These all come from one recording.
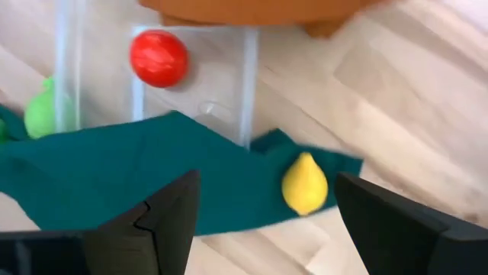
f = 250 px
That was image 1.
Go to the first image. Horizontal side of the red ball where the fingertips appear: right
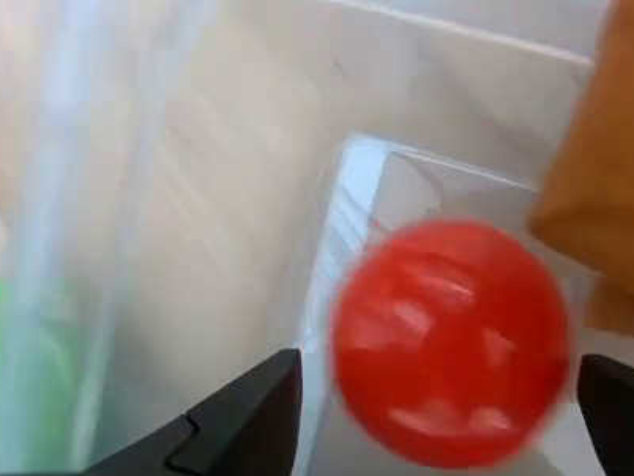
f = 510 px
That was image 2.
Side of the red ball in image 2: right.
